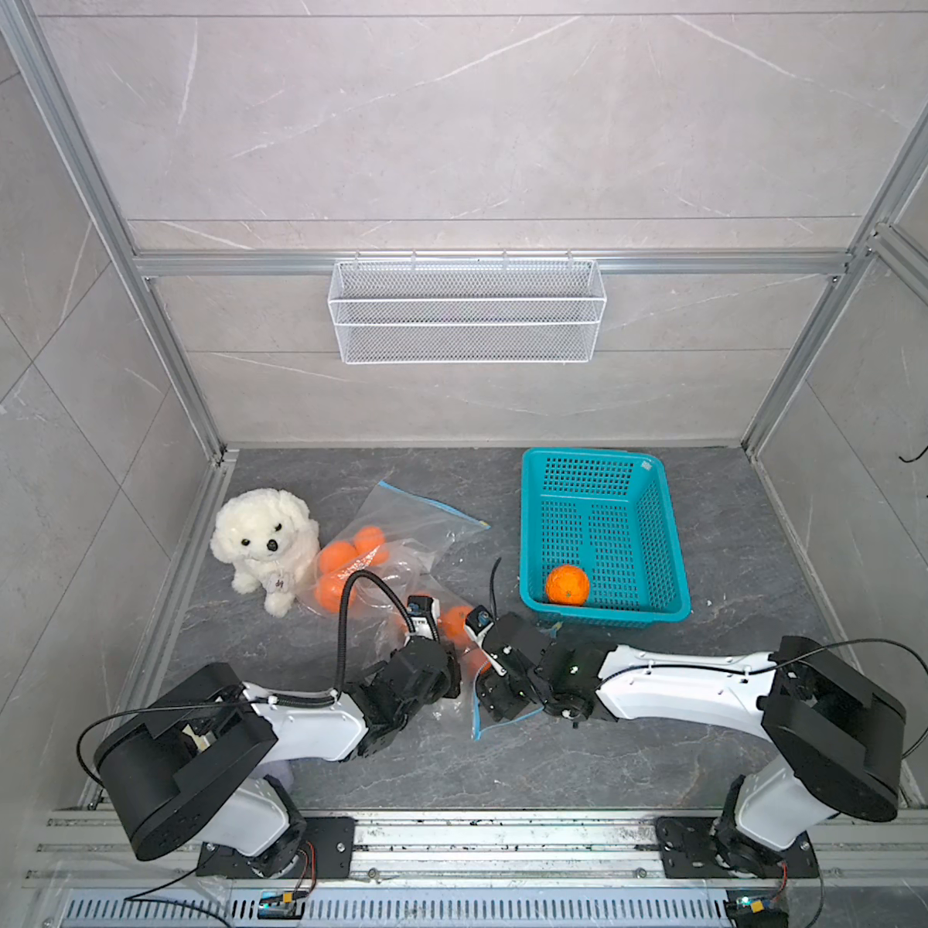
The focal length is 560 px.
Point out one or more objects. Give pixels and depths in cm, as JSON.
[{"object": "orange six", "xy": [366, 538], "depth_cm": 100.5}, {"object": "aluminium mounting rail", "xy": [587, 850], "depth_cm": 76.2}, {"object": "white plush dog toy", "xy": [271, 537], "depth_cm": 86.2}]
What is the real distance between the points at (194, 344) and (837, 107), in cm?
110.0
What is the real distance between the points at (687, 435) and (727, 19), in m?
0.738
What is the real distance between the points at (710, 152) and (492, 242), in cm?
33.8
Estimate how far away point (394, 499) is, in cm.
112.0
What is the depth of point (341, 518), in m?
1.101
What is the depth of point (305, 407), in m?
1.191
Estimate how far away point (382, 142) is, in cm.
80.8
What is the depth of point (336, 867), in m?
0.735
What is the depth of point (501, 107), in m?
0.771
